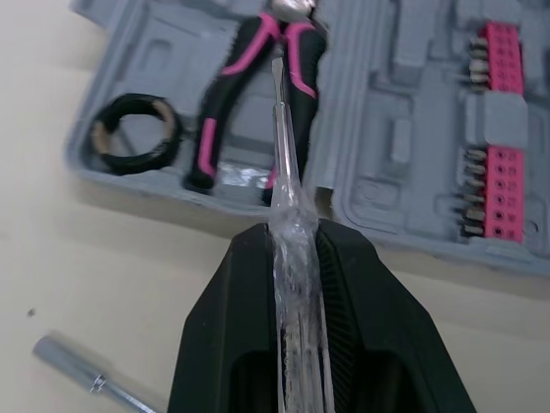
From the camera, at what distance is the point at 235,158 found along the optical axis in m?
0.193

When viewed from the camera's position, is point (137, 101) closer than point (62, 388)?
No

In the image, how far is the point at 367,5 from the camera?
214 mm

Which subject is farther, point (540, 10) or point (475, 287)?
point (540, 10)

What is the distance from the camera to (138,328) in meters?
0.174

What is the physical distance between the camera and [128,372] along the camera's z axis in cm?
16.8

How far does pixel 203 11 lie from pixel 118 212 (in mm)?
124

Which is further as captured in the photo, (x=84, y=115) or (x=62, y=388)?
(x=84, y=115)

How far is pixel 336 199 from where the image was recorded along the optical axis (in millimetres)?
176

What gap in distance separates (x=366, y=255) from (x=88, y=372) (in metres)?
0.148

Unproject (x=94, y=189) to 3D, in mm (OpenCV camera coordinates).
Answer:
(-92, -8, 193)

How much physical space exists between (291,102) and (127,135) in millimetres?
84

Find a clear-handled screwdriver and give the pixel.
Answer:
(287, 191)

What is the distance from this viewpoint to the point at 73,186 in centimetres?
19.4

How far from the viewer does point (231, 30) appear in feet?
0.711

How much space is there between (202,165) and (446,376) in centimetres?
14.1

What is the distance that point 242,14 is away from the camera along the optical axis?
0.707 feet

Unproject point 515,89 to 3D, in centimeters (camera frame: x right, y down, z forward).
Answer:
(12.2, -5.9, 19.7)
